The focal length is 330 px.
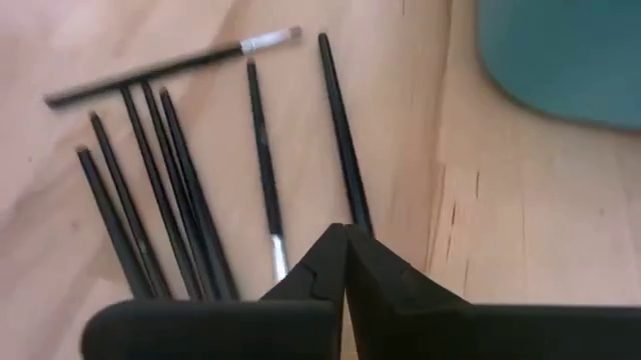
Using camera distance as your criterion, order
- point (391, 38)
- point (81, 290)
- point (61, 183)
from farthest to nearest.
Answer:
point (391, 38)
point (61, 183)
point (81, 290)

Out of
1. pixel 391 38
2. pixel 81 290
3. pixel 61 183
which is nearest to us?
pixel 81 290

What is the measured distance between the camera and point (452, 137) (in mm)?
168

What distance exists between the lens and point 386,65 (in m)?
0.189

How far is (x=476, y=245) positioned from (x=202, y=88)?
0.520ft

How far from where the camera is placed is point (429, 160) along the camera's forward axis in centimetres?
16.2

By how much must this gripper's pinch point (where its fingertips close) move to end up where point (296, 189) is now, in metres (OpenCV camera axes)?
(-0.020, -0.015, 0.043)

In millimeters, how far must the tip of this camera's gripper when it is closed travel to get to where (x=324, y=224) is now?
37

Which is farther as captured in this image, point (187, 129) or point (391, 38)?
point (391, 38)

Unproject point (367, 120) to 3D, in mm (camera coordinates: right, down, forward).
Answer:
(26, -33, 171)

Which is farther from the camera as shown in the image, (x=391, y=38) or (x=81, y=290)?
(x=391, y=38)

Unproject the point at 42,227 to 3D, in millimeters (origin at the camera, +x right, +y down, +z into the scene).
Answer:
(-120, 20, 141)

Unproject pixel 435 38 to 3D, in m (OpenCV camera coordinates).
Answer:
(0.073, -0.089, 0.200)

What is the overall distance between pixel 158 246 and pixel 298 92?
0.340 feet

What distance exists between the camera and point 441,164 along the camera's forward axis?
0.529 feet

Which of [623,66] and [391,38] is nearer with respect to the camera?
[623,66]

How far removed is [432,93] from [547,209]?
0.082 metres

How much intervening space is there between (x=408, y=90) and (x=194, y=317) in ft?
0.568

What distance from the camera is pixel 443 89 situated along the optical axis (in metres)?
0.182

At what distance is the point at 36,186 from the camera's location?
0.149 metres

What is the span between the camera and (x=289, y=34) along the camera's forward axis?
0.197 m

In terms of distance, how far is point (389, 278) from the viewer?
0.221 ft

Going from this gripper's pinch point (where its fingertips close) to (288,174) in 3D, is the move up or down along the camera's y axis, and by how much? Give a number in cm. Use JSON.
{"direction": "up", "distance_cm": 2.2}

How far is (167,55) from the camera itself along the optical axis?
0.186 m

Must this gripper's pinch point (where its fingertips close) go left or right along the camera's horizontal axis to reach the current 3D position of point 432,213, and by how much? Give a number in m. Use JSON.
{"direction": "right", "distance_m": 0.042}

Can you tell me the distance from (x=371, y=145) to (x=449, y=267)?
0.068 metres

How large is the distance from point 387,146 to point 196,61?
11.7cm
